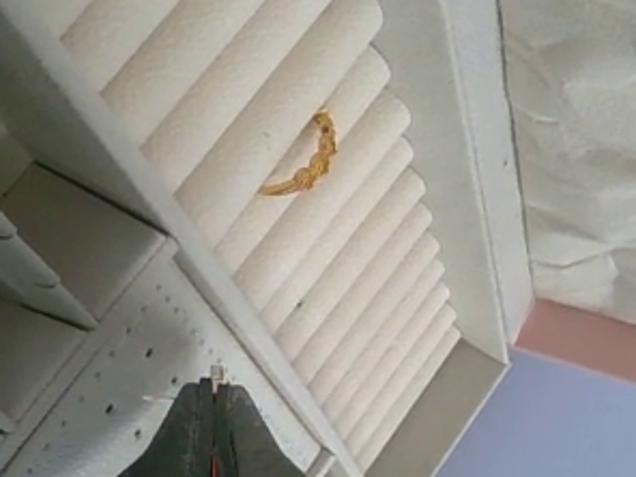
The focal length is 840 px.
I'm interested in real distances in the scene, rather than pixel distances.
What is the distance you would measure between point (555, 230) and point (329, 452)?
87 mm

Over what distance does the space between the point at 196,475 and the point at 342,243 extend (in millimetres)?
106

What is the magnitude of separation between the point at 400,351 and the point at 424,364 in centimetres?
2.1

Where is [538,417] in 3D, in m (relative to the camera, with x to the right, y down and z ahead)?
(0.138, 0.115, 0.544)

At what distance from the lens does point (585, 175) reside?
0.690 ft

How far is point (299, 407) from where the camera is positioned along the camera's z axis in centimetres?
19.5

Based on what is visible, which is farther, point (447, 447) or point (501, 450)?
point (501, 450)

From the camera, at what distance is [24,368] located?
0.409 feet

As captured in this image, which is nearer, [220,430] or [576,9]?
[220,430]

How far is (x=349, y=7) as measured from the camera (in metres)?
0.162

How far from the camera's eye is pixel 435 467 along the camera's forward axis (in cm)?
26.5

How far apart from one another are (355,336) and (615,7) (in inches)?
3.89

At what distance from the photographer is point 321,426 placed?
208 millimetres

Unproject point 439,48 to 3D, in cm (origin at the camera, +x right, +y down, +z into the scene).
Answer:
(2.3, -3.6, 17.0)

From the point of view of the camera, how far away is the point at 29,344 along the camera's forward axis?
12.7 cm

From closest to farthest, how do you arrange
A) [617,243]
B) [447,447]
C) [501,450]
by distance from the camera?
[617,243] → [447,447] → [501,450]

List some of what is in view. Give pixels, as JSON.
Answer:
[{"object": "gold ring", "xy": [301, 162]}]

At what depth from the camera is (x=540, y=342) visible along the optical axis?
0.279 m
